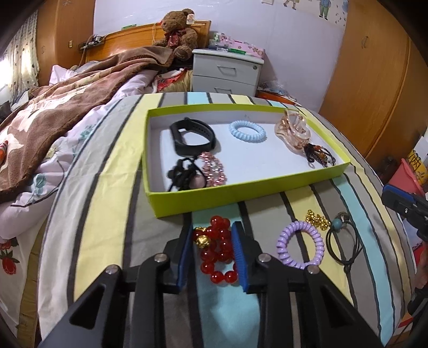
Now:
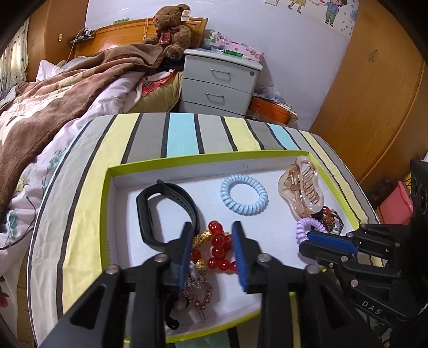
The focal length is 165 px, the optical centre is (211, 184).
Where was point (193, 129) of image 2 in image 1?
[206, 100]
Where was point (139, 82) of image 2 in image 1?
[154, 79]
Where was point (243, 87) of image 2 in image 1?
[248, 80]
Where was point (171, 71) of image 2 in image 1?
[182, 69]
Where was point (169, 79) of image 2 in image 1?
[181, 76]
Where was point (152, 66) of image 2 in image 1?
[165, 65]
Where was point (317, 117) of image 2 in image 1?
[321, 107]
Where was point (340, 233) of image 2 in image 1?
[333, 165]
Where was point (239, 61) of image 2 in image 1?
[243, 57]
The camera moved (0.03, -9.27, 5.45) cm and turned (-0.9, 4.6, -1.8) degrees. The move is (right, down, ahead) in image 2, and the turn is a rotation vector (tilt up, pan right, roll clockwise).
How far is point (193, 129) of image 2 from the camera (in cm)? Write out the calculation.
In image 1: (206, 100)
Lens distortion: too large to triangulate
Depth: about 26.0 cm
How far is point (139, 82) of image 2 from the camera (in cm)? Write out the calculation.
In image 1: (154, 79)
Lens distortion: too large to triangulate
Depth: about 58.8 cm
